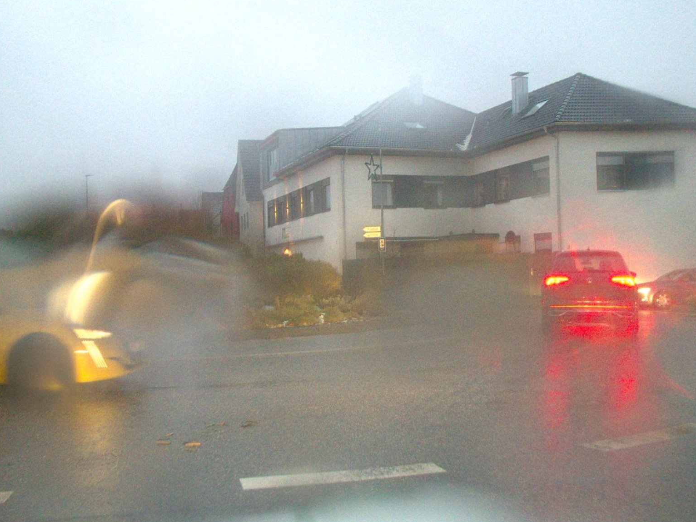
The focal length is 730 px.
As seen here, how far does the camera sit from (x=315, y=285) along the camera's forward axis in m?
18.7

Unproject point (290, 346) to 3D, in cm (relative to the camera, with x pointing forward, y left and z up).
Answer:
(1233, 98, -138)

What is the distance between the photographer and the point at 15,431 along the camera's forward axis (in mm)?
6580

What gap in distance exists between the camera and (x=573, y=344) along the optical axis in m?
13.9

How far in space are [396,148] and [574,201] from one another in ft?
32.4

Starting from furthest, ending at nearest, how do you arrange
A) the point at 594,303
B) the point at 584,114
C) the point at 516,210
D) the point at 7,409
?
the point at 516,210 → the point at 584,114 → the point at 594,303 → the point at 7,409

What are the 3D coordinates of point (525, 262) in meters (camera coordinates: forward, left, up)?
(33.64, -8.08, -0.07)

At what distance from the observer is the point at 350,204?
126 ft

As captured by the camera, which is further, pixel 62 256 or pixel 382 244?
pixel 382 244

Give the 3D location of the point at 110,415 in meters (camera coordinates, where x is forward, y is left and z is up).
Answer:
(7.10, 2.32, -1.44)

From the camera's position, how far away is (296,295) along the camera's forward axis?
15.3 m

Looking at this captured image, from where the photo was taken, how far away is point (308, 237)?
4312cm

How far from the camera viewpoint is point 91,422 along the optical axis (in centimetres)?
781

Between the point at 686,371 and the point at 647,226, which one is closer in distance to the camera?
the point at 686,371

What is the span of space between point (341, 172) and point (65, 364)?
3105cm

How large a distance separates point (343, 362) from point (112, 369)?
3.52 metres

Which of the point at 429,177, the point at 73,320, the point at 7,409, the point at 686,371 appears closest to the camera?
the point at 7,409

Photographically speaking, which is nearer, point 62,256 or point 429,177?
point 62,256

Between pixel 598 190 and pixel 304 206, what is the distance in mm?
17222

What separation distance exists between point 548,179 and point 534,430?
29.3m

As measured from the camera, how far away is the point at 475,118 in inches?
1784

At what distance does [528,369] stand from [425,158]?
31054mm

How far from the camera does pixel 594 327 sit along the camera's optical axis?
543 inches
